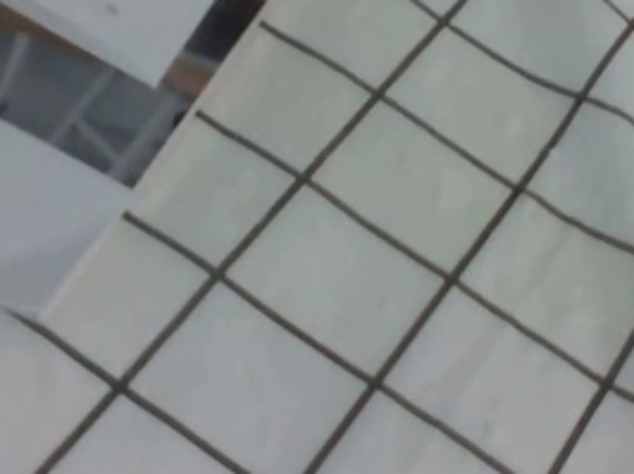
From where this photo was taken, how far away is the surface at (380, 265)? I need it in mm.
371 mm from the camera.
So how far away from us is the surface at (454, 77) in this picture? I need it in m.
Maybe 0.412 m.
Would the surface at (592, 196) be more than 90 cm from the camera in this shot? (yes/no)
No
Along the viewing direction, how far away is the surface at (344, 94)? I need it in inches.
Its depth is about 15.8 in.
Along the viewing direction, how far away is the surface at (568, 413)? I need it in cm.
35.9 cm.
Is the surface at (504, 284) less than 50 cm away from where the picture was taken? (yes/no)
Yes
